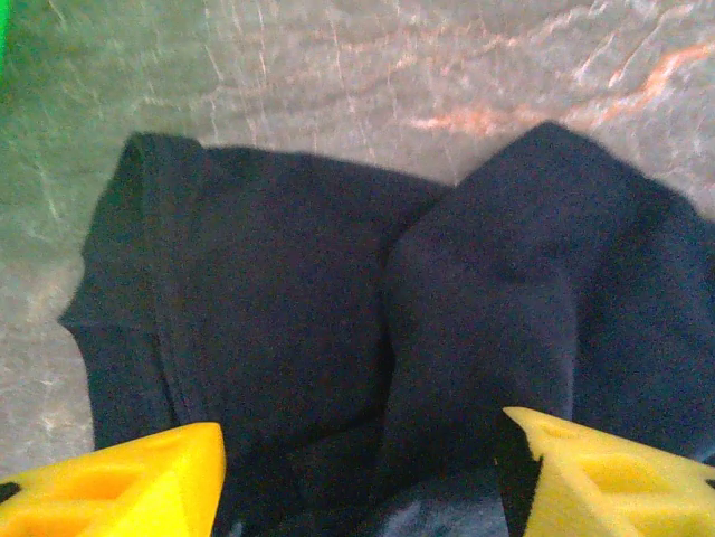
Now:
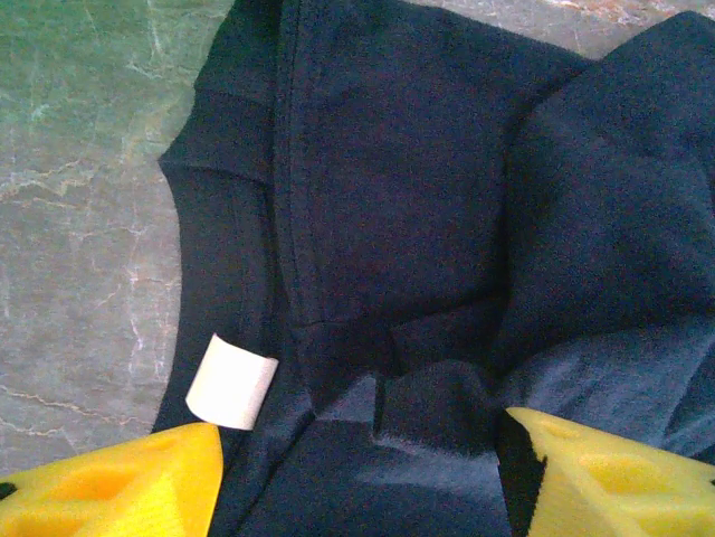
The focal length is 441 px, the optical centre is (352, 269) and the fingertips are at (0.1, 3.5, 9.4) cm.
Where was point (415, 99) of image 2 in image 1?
[283, 244]
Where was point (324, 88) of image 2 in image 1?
[193, 251]
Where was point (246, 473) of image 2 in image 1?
out of view
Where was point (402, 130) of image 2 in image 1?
[275, 274]
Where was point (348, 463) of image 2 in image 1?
out of view
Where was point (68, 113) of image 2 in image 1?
out of view
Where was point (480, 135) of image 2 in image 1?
[352, 268]
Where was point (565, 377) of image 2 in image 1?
[411, 522]
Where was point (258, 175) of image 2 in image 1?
[146, 328]
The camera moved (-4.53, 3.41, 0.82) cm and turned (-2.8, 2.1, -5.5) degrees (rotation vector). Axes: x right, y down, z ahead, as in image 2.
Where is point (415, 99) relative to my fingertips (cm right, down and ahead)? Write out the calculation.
Same point in image 1: (283, 244)
Lens distortion: small
Without the rotation = (283, 244) rotated by (2.8, -2.1, 5.5) degrees = (270, 215)
Disparity in x = 270 − 415 = -145 px
Pixels from centre = 270 − 352 = -82 px
Depth = (focal length × move right − pixels from centre × move ahead) ÷ disparity = (441 × (-4.53) − (-82) × 0.82) ÷ (-145) = (-1997.73 − (-67.24)) ÷ (-145) = -1930.49 ÷ (-145) = 13.3 cm
Right of the camera = (x − centre x) × depth ÷ focal length = (415 − 352) × 13.3 ÷ 441 = 1.9 cm
Down from the camera = (y − centre y) × depth ÷ focal length = (99 − 269) × 13.3 ÷ 441 = -5.1 cm
From the fingertips = (right, down, depth) − fingertips = (1.9, -5.1, 13.3) − (0.1, 3.5, 9.4) = (1.8, -8.6, 3.9) cm
Is that point where the fingertips would close? no
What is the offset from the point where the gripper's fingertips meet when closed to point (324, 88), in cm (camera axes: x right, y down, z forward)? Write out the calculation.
Same point in image 1: (193, 251)
Lens distortion: small
Without the rotation = (193, 251) rotated by (2.8, -2.1, 5.5) degrees = (177, 213)
Disparity in x = 177 − 324 = -147 px
Pixels from centre = 177 − 352 = -175 px
Depth = (focal length × move right − pixels from centre × move ahead) ÷ disparity = (441 × (-4.53) − (-175) × 0.82) ÷ (-147) = (-1997.73 − (-143.5)) ÷ (-147) = -1854.23 ÷ (-147) = 12.6 cm
Right of the camera = (x − centre x) × depth ÷ focal length = (324 − 352) × 12.6 ÷ 441 = -0.8 cm
Down from the camera = (y − centre y) × depth ÷ focal length = (88 − 269) × 12.6 ÷ 441 = -5.2 cm
From the fingertips = (right, down, depth) − fingertips = (-0.8, -5.2, 12.6) − (0.1, 3.5, 9.4) = (-0.9, -8.7, 3.2) cm
Is that point where the fingertips would close? no
